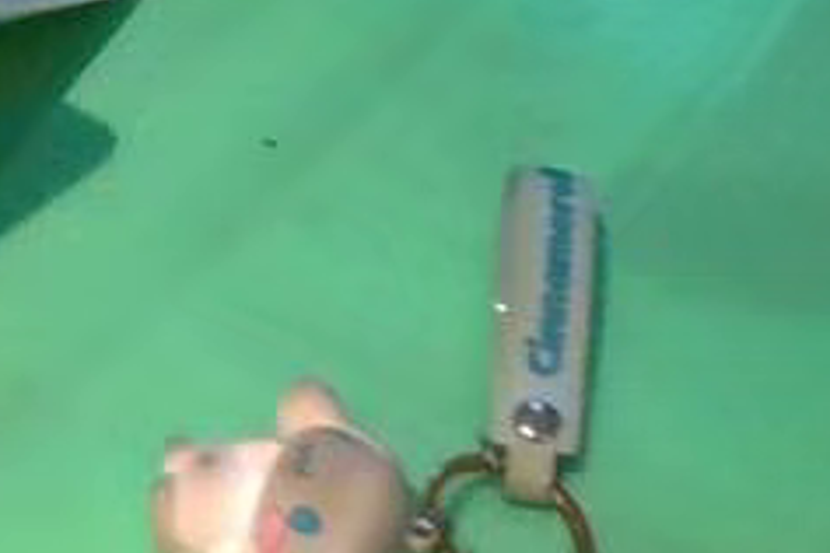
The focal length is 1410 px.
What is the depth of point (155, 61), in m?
0.306
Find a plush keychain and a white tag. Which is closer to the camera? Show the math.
Plush keychain: at (295, 526), depth ~ 20.4 cm
White tag: at (544, 292), depth ~ 24.4 cm
Compare the depths: 20.4 < 24.4
Closer to the camera: plush keychain
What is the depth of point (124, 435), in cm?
24.0
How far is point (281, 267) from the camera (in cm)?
26.3
